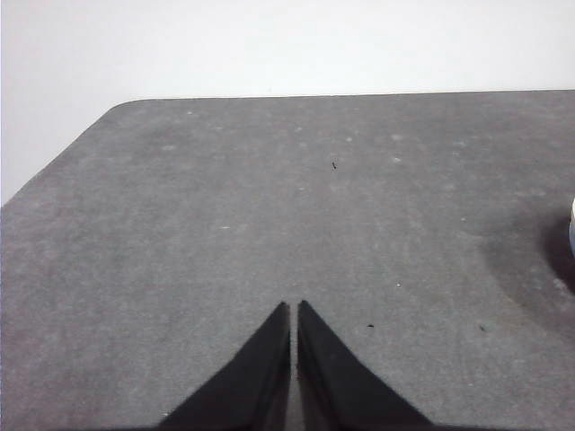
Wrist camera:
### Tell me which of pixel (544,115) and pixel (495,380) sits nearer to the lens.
pixel (495,380)

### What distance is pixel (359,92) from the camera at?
69.9 centimeters

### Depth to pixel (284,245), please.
34.6 centimeters

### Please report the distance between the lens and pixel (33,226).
37.3 centimeters

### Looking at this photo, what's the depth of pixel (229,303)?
28.9 centimeters

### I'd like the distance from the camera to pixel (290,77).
68.0 centimeters

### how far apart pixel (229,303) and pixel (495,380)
17.3 centimeters

